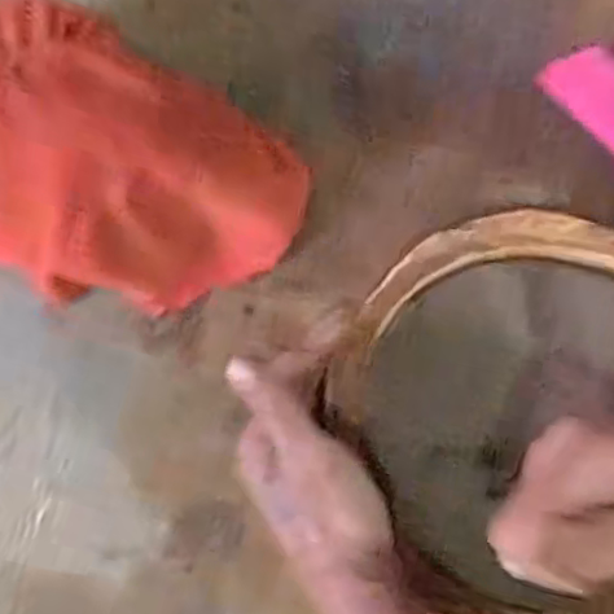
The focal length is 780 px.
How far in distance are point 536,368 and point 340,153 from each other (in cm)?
18.4

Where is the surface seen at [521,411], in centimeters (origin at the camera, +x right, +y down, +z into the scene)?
(11.8, 5.7, 42.2)

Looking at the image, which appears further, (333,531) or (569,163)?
(569,163)

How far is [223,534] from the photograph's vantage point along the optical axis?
450mm

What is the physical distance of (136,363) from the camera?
0.484 metres

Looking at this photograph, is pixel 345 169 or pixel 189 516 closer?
pixel 189 516

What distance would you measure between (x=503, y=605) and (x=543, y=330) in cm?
15.0

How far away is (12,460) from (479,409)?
0.911 feet

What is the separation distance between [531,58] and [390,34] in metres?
0.104

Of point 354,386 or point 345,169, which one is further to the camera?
point 345,169

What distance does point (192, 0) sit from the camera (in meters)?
0.587

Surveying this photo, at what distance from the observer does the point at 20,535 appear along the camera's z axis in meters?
0.456

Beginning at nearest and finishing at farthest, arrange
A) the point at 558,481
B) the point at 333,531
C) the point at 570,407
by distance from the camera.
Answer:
the point at 558,481 → the point at 333,531 → the point at 570,407

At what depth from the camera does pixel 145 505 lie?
458mm

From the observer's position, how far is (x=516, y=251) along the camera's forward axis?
1.459ft

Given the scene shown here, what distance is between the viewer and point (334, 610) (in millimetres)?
342

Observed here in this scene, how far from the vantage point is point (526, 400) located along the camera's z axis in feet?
1.388

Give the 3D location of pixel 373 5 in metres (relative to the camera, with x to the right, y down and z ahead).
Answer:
(0.049, -0.220, 0.579)

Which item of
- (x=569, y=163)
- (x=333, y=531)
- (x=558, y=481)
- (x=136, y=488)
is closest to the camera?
(x=558, y=481)

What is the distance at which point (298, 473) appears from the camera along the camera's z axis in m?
0.370

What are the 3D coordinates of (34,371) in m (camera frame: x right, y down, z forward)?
(-0.168, 0.040, 0.485)

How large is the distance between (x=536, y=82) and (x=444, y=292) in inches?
7.48

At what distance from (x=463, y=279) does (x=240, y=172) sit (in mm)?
148
